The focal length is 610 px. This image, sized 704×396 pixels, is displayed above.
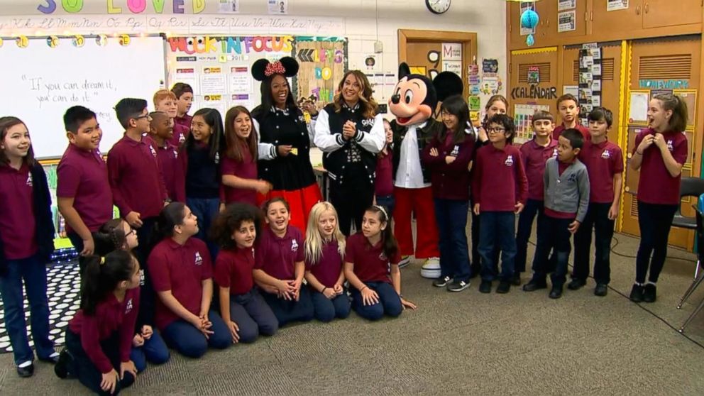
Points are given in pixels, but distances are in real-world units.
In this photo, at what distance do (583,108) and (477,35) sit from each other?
1.39 meters

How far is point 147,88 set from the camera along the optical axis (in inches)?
187

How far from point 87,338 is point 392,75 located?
3.93 metres

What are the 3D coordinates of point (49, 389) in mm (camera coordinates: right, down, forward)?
(-1295, 822, 2629)

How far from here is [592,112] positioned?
3.47 m

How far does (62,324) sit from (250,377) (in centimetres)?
130

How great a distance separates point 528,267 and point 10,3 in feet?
13.4

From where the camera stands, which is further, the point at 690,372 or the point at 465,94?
the point at 465,94

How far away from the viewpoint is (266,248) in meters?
3.23

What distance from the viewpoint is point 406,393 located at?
2525 mm

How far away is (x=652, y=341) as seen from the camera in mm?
2980

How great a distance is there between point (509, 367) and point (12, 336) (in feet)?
7.24

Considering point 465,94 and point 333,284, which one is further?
point 465,94

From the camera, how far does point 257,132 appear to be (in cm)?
350

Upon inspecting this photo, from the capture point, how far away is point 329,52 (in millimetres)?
5328

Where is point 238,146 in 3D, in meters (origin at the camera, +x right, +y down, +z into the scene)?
(-0.61, -0.28, 3.33)

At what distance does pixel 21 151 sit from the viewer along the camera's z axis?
2.57m

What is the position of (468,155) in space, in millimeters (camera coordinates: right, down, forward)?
(679, -251, 3592)

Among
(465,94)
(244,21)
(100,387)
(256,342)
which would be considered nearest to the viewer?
(100,387)

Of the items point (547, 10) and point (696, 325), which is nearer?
point (696, 325)

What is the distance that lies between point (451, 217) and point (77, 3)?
3125 millimetres

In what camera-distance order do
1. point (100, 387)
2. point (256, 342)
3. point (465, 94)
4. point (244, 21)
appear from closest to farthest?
point (100, 387), point (256, 342), point (244, 21), point (465, 94)

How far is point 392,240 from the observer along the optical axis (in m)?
3.38
